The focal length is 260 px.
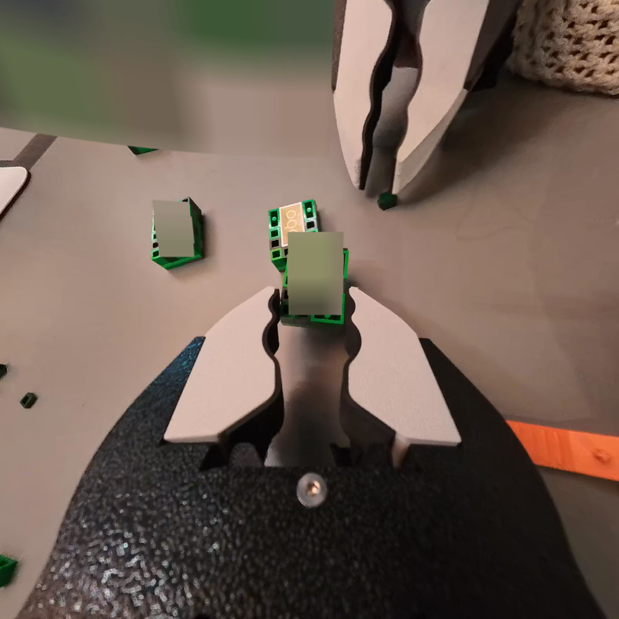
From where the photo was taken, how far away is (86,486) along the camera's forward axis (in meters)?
0.053

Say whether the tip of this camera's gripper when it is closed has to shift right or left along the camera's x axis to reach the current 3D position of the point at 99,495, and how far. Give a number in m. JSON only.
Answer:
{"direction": "left", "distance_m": 0.043}

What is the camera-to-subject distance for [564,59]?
169mm

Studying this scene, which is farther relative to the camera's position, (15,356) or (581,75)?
(15,356)

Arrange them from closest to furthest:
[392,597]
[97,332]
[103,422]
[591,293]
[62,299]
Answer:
[392,597] < [591,293] < [103,422] < [97,332] < [62,299]

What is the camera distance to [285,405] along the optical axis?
0.469 ft

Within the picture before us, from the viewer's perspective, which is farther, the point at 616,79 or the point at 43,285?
the point at 43,285

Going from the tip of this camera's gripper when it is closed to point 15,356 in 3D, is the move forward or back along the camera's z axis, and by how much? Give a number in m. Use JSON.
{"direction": "forward", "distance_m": 0.055}

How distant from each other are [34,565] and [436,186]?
323 millimetres

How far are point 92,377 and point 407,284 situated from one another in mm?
217

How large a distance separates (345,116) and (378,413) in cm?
16.6

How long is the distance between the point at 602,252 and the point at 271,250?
0.181 meters

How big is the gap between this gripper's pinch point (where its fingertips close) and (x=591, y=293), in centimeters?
14.3

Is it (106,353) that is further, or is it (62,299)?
(62,299)

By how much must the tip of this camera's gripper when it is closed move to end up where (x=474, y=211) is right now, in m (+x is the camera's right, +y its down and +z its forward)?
(0.103, -0.052, 0.020)

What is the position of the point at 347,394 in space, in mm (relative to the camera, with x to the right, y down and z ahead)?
(11, 24, 73)

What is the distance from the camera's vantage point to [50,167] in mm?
302

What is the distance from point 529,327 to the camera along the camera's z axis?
0.132 m

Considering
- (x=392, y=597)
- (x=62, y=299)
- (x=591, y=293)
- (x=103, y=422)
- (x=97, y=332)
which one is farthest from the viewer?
(x=62, y=299)

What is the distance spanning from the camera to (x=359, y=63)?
14.1cm

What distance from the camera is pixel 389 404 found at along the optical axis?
0.070 meters

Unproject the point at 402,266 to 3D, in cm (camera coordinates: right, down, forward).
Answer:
(5.7, -2.6, 16.0)

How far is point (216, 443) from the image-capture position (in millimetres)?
62

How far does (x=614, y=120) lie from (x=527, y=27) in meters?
0.083

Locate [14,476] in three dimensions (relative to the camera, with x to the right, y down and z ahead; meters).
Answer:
(-0.182, 0.103, 0.161)

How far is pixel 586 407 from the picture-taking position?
11.5 cm

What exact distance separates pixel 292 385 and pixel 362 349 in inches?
2.79
